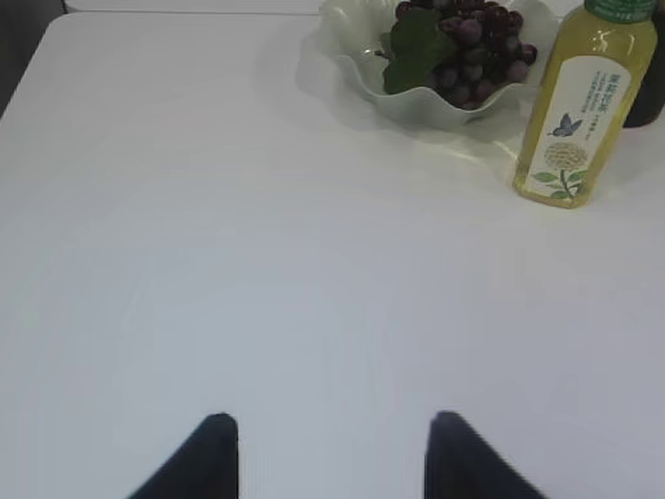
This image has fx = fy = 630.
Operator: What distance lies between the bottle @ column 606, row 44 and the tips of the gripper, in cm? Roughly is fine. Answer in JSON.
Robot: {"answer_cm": 37}
